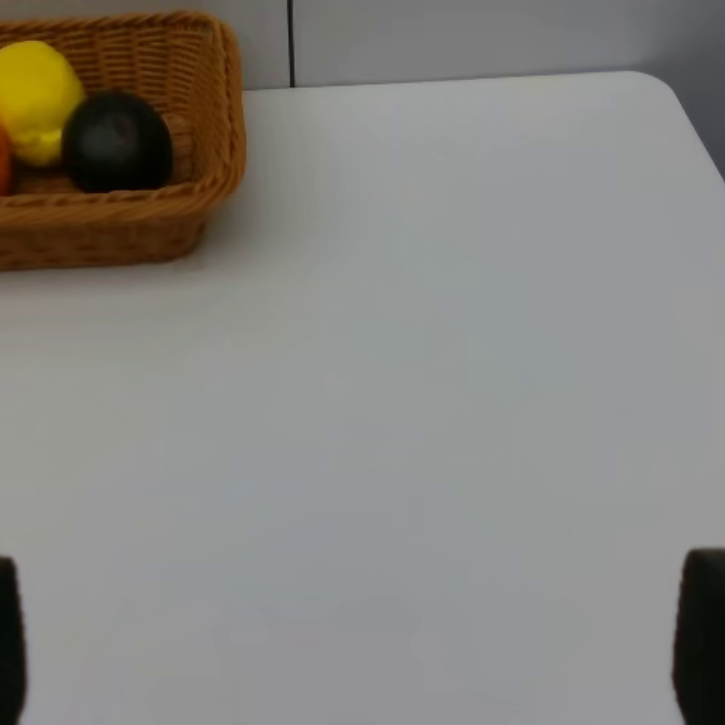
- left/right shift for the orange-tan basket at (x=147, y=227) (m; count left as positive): +0.10
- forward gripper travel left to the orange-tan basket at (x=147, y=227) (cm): 39
